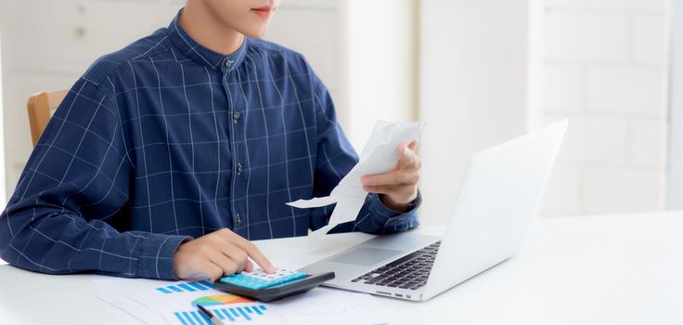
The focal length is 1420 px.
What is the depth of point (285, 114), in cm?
255.2
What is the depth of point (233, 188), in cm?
244.8
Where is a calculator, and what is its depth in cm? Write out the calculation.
Location: (271, 283)
Edges: (216, 286), (333, 278)
Size in the image = √((333 - 216)² + (286 - 278)²) = 117 px
Physical size ≈ 16.0 cm
Distance = focal length · physical size / size in the image = 1420 · 16.0 / 117 = 194.2 cm
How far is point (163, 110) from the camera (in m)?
2.38
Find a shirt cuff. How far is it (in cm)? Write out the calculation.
Location: (159, 256)
Edges: (144, 277), (173, 236)
Size in the image = √((173 - 144)² + (277 - 236)²) = 50 px
Physical size ≈ 7.2 cm
Distance = focal length · physical size / size in the image = 1420 · 7.2 / 50 = 204.5 cm
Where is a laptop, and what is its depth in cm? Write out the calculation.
Location: (467, 229)
Edges: (335, 287), (567, 123)
Size in the image = √((567 - 335)² + (287 - 123)²) = 284 px
Physical size ≈ 40.6 cm
Distance = focal length · physical size / size in the image = 1420 · 40.6 / 284 = 203.0 cm
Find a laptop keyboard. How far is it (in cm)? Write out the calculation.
Location: (404, 270)
Edges: (352, 281), (435, 257)
Size in the image = √((435 - 352)² + (281 - 257)²) = 86 px
Physical size ≈ 12.6 cm
Distance = focal length · physical size / size in the image = 1420 · 12.6 / 86 = 208.0 cm
